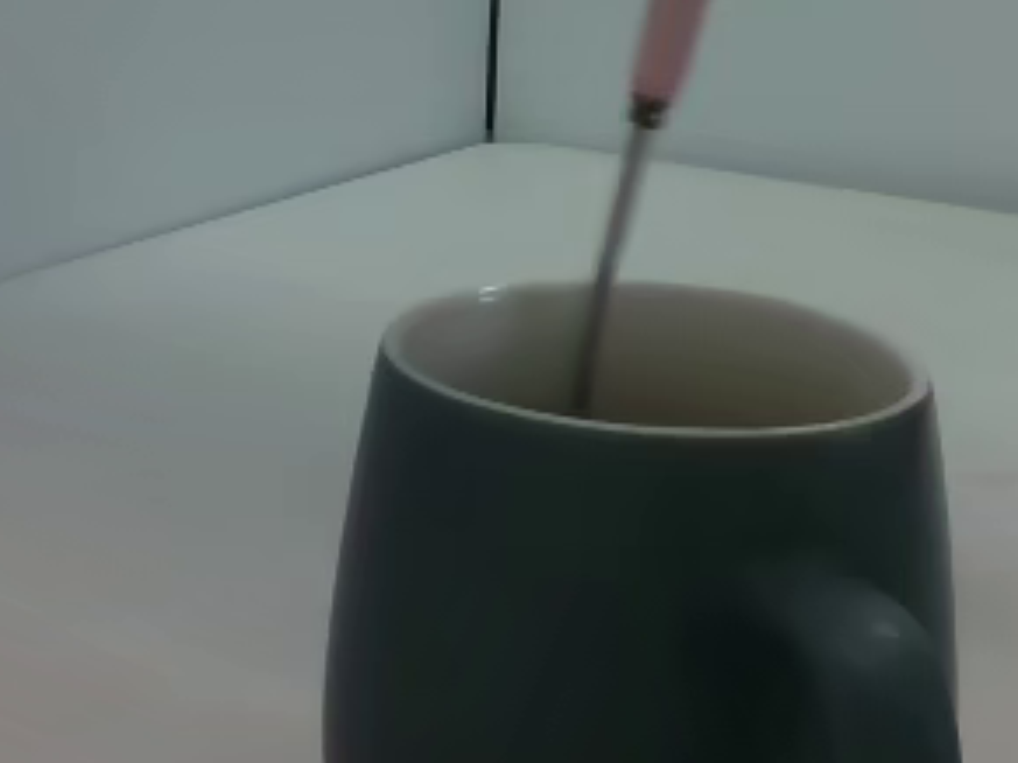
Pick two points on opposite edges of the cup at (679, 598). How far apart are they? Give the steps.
Real span: about 8.4 cm
Edges: (334, 598), (949, 598)
Span in the image = 949 - 334 = 615 px
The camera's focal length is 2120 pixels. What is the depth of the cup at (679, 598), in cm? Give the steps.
Distance = focal length * real span / span in the image = 2120 * 8.4 / 615 = 29.0 cm
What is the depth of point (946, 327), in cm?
67.7
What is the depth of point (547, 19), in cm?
96.1
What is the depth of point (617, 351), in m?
0.338
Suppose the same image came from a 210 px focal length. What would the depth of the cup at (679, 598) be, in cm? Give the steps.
Distance = focal length * real span / span in the image = 210 * 8.4 / 615 = 2.9 cm
